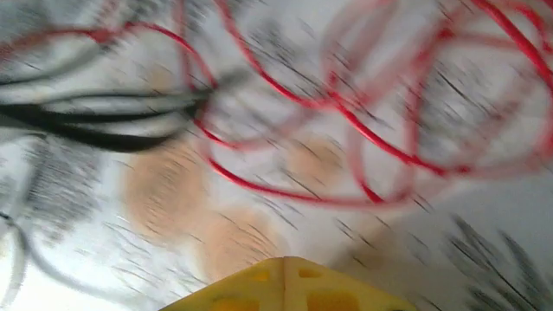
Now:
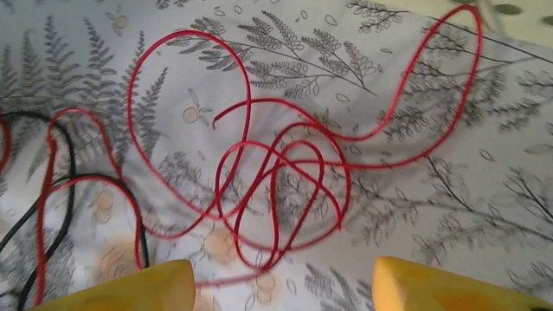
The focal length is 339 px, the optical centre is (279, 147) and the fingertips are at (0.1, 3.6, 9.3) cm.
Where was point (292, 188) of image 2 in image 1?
[455, 92]
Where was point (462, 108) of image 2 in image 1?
out of view
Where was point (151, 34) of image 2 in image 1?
out of view
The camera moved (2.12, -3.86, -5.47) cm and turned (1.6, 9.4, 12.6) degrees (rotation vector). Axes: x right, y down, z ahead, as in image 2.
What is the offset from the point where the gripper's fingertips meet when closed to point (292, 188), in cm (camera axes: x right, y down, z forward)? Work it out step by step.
Same point in image 1: (455, 92)
Lens distortion: small
With the camera's turn undone = (455, 92) rotated by (-1.6, -9.4, -12.6) degrees = (375, 76)
Parallax in y = 76 - 188 = -112 px
Pixels from centre = 76 - 147 = -71 px
Depth = (focal length · move down - pixels from centre · move ahead) / parallax = (339 · (-3.86) - (-71) · (-5.47)) / (-112) = (-1308.54 - 388.37) / (-112) = -1696.91 / (-112) = 15.2 cm
Right of the camera = (x - centre x) · depth / focal length = (292 - 279) · 15.2 / 339 = 0.6 cm
Down from the camera = (y - centre y) · depth / focal length = (188 - 147) · 15.2 / 339 = 1.8 cm
From the fingertips = (right, down, depth) - fingertips = (0.6, 1.8, 15.2) - (0.1, 3.6, 9.3) = (0.5, -1.8, 5.9) cm
Between the fingers? no
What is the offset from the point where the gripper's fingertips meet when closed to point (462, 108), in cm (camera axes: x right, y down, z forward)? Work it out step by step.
Same point in image 1: out of view, so can't triangulate
Estimated depth ≈ 13.0 cm
Right of the camera = (x - centre x) · depth / focal length = (462 - 279) · 13.0 / 339 = 7.0 cm
Down from the camera = (y - centre y) · depth / focal length = (108 - 147) · 13.0 / 339 = -1.5 cm
From the fingertips = (right, down, depth) - fingertips = (7.0, -1.5, 13.0) - (0.1, 3.6, 9.3) = (6.9, -5.1, 3.7) cm
Between the fingers? no
